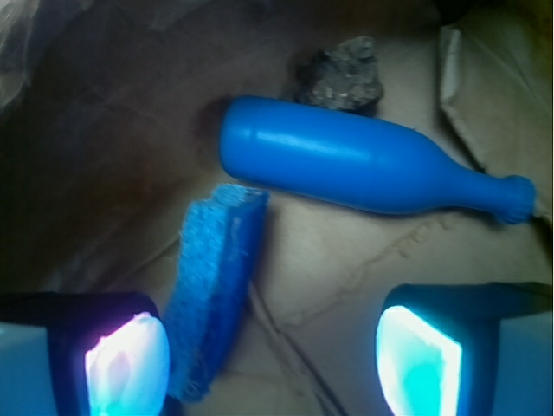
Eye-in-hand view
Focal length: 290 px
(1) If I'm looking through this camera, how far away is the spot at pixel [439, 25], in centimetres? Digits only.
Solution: 12.3
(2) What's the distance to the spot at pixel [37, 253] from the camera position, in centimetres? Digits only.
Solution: 9.6
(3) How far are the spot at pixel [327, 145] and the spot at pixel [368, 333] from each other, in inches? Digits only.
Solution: 2.9
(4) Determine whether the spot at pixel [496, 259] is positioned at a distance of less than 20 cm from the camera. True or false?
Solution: True.
